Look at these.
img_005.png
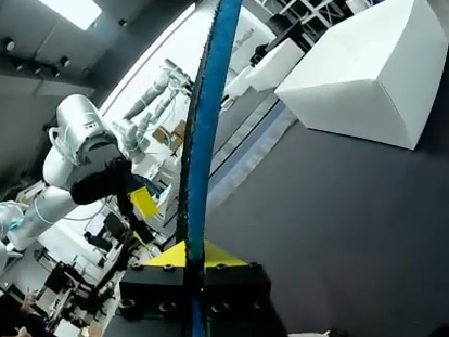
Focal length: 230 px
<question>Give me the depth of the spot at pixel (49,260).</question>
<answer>About 4.71 metres</answer>
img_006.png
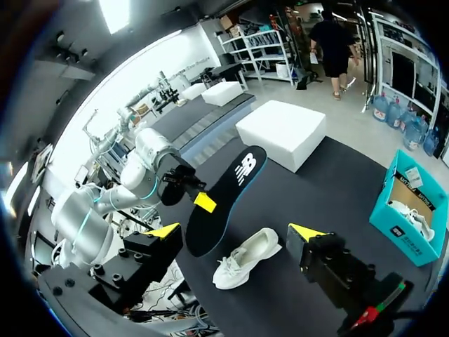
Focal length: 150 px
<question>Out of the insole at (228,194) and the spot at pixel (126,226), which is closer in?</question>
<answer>The insole at (228,194)</answer>
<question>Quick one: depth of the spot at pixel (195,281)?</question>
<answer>About 0.47 metres</answer>
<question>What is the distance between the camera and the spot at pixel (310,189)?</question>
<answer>About 0.55 metres</answer>
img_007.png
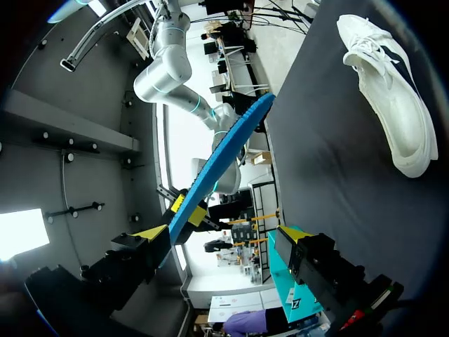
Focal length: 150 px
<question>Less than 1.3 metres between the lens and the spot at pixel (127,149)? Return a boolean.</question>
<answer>False</answer>
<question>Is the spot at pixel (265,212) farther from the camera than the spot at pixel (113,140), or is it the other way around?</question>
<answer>The spot at pixel (265,212)</answer>
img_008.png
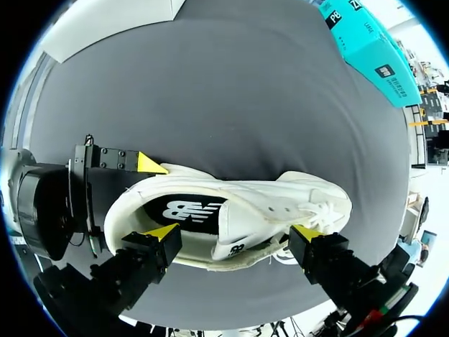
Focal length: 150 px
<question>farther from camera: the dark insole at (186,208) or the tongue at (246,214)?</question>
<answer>The dark insole</answer>
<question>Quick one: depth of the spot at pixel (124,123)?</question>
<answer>About 0.17 metres</answer>
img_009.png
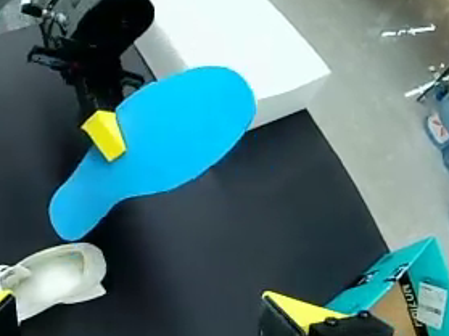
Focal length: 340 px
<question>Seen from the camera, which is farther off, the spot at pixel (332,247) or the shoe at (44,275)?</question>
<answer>The spot at pixel (332,247)</answer>
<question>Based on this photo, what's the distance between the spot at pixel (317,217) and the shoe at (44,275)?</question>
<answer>About 0.53 metres</answer>
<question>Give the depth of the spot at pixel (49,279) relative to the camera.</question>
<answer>About 0.43 metres</answer>
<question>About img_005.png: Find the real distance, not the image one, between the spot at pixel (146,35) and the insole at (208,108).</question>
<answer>About 4.93 metres</answer>
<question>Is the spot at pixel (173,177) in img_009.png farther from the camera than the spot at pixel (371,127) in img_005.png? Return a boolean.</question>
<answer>False</answer>
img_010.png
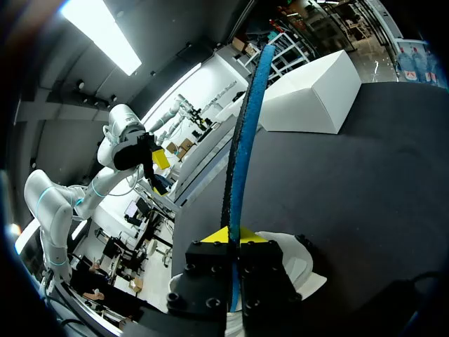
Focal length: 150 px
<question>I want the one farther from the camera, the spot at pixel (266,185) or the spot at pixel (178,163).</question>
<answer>The spot at pixel (178,163)</answer>
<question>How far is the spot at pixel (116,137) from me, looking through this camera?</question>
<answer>About 0.32 metres</answer>
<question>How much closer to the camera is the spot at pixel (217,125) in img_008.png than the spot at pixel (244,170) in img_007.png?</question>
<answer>3.12 metres</answer>
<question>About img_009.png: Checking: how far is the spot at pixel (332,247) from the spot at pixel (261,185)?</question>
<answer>About 0.20 metres</answer>
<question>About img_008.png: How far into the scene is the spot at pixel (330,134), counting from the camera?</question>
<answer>About 0.21 metres</answer>
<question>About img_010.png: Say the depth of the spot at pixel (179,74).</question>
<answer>About 3.63 metres</answer>
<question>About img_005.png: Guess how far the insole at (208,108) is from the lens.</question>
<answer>About 0.07 metres</answer>
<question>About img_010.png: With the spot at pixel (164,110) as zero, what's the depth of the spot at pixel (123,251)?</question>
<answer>About -1.31 metres</answer>
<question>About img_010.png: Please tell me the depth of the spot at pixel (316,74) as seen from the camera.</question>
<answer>About 0.27 metres</answer>
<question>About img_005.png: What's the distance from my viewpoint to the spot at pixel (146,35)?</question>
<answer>About 3.89 metres</answer>
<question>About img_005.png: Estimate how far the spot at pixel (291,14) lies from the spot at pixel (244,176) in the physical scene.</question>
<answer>About 4.69 metres</answer>
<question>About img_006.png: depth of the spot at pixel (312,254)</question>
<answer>About 0.07 metres</answer>
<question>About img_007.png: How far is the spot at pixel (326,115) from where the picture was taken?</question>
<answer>About 0.32 metres</answer>
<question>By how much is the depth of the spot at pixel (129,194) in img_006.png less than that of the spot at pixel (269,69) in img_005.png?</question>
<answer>0.80 metres</answer>
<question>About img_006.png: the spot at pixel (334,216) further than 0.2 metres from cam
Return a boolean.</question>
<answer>True</answer>
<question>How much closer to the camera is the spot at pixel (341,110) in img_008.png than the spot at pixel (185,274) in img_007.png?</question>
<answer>2.96 metres</answer>
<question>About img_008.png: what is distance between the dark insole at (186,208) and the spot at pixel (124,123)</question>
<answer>About 0.15 metres</answer>
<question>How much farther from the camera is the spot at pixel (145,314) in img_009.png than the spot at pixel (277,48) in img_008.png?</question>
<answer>0.31 metres</answer>
